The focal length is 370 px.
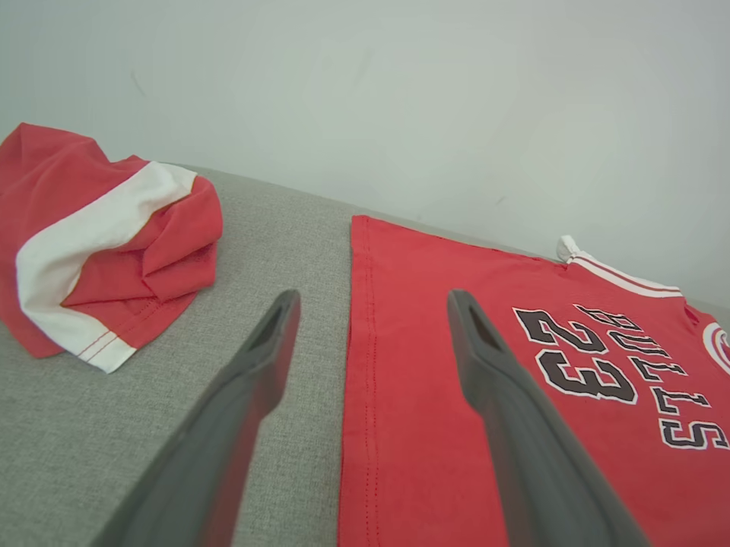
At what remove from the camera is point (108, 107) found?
0.53 meters

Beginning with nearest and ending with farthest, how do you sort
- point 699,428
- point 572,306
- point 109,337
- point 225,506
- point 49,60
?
point 225,506 → point 109,337 → point 699,428 → point 572,306 → point 49,60

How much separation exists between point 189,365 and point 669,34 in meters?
0.68

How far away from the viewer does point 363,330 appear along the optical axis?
0.820 feet

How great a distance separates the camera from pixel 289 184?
59.4cm

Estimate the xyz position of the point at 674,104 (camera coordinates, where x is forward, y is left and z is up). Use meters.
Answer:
(0.512, -0.453, 0.247)

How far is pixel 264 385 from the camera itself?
0.08 metres

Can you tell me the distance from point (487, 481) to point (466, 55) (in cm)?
50.7

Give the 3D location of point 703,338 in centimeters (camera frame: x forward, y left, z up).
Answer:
(36.1, -34.1, -6.6)

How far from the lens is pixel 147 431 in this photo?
17.6 cm

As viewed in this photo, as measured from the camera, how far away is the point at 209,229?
245 millimetres

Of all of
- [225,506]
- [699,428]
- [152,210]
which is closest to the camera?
[225,506]

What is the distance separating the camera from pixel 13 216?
0.624ft

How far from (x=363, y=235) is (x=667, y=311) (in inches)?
13.49

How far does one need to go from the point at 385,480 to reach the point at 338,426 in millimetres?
36

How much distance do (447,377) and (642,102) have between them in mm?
544

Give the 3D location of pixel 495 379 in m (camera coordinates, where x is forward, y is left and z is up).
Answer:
(0.077, -0.027, -0.022)

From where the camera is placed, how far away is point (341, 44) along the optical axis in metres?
0.48

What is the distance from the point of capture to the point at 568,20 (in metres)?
0.46

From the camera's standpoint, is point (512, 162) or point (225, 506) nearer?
point (225, 506)

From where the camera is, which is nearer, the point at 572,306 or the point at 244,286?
the point at 244,286

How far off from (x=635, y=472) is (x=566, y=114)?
0.49 metres

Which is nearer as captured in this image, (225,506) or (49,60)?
(225,506)
